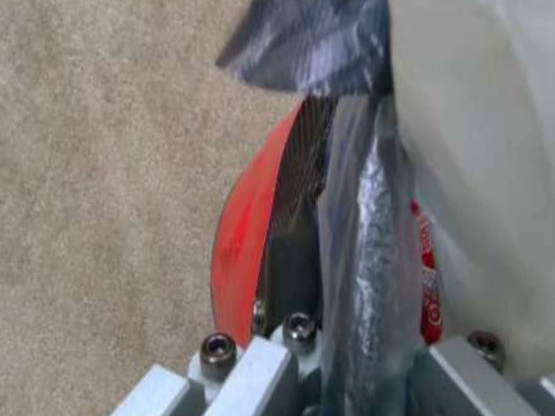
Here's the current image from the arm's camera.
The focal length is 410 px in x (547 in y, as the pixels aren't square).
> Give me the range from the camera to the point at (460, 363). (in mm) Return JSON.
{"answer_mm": 86}
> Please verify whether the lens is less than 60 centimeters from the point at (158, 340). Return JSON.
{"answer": true}
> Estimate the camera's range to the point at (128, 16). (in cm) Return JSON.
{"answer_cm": 48.8}
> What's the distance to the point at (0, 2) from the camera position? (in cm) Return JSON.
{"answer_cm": 43.9}
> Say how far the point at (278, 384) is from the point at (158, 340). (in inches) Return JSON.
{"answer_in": 13.0}
